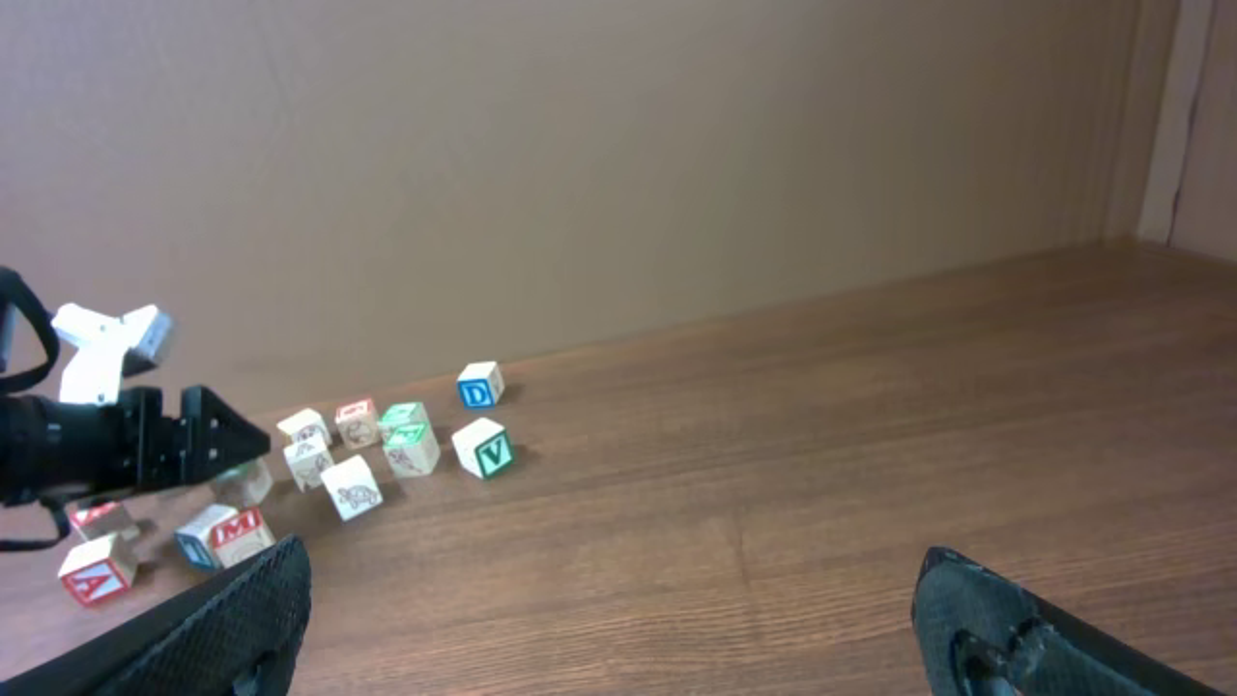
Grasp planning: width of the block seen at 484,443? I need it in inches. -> ~1.5 in
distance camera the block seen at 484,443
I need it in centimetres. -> ~44.6 cm
